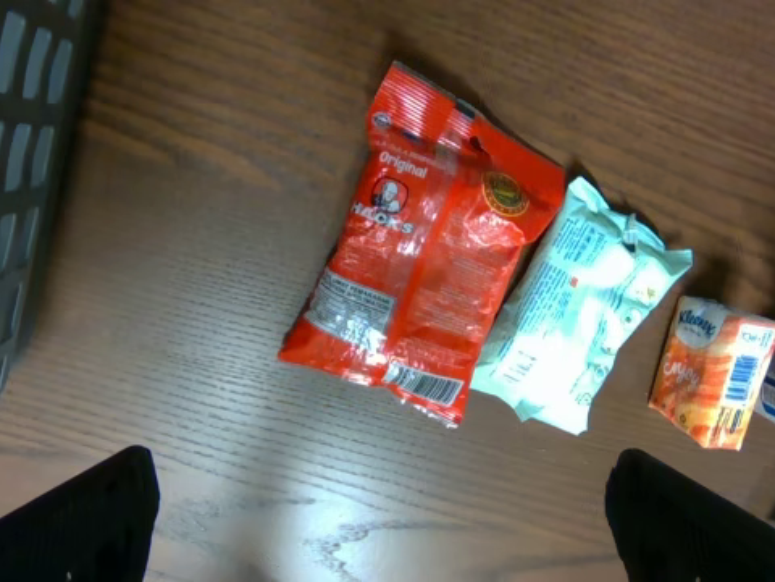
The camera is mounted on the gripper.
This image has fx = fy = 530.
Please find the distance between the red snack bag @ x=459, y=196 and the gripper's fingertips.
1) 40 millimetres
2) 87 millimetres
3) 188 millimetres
3
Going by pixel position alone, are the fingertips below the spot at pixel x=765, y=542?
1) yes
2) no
2
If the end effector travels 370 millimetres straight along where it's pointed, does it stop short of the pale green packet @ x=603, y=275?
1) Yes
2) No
2
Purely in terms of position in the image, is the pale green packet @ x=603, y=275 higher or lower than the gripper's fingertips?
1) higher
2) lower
1
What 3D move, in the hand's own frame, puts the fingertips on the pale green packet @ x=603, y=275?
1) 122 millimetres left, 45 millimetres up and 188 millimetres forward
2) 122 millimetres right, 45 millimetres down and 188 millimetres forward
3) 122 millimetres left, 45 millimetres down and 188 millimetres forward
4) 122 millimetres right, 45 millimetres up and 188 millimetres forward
2
